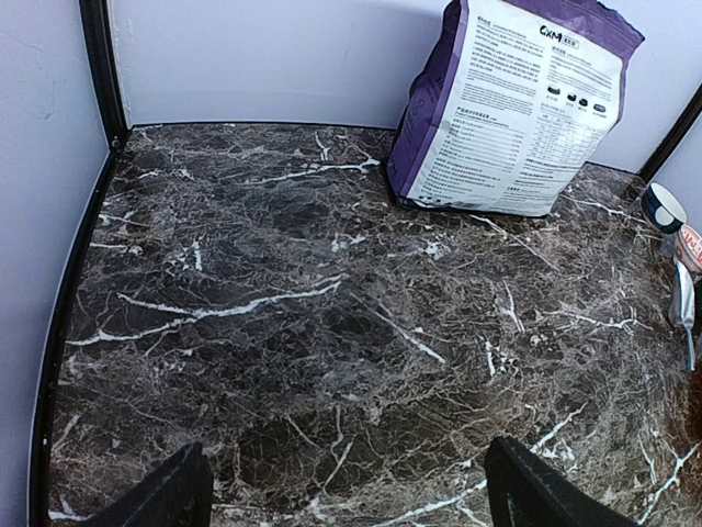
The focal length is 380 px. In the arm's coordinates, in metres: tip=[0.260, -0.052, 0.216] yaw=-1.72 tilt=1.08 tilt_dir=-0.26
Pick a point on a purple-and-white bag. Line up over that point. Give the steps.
Purple-and-white bag: pixel (516, 104)
Going straight down, the gripper lands at: (296, 496)
Error right in the image ≈ 0.190 m
Error up in the image ≈ 0.329 m
Image right, in the arm's axes = (cos(yaw), sin(yaw)) = (cos(-1.72), sin(-1.72)) = (-0.149, -0.989)
Image up, in the arm's axes = (-sin(yaw), cos(yaw)) = (0.989, -0.149)
Move = error right · image right + error up · image up = 0.190 · (-0.149, -0.989) + 0.329 · (0.989, -0.149) = (0.297, -0.237) m
Goal = tip + move = (0.260, -0.052) + (0.297, -0.237) = (0.557, -0.289) m
Distance to move = √(0.297² + (-0.237)²) = 0.380 m
Lined up already (within 0.02 m)? 0.380 ≥ 0.02, so no
